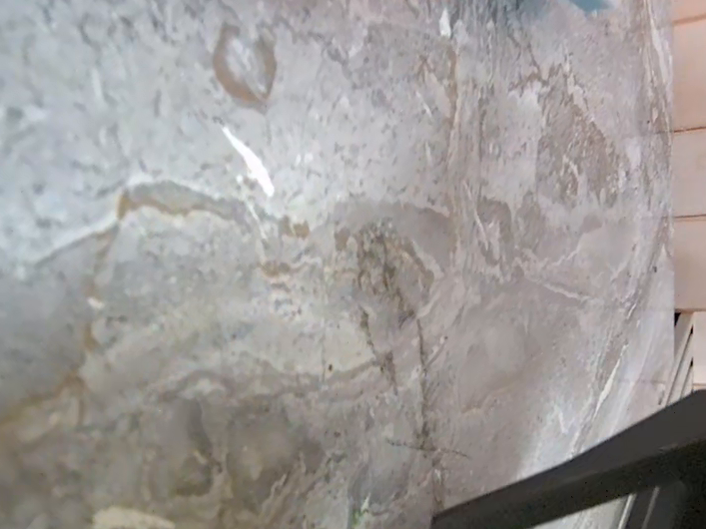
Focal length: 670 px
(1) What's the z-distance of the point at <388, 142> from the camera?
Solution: 5.8 inches
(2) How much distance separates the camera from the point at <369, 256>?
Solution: 5.5 inches
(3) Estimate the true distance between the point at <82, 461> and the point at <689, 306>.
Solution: 23.6 inches
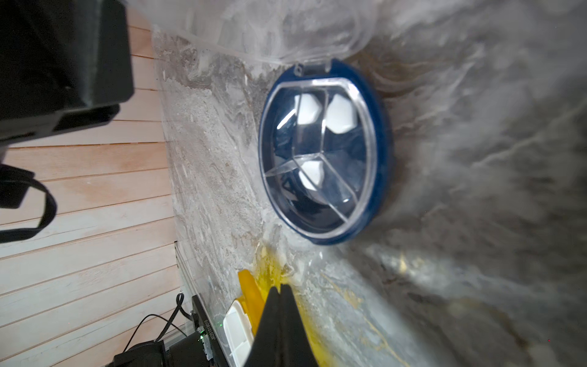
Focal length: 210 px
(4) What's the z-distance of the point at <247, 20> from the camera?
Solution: 5.4 inches
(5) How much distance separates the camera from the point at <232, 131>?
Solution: 7.2 inches
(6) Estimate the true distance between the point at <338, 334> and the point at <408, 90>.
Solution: 4.6 inches
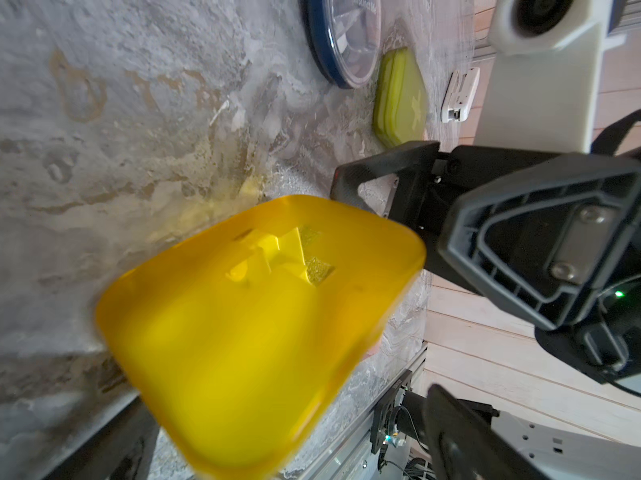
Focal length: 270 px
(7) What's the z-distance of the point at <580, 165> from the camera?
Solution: 4.0 inches
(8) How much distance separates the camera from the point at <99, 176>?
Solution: 3.0 inches
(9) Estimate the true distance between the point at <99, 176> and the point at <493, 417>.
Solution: 19.8 inches
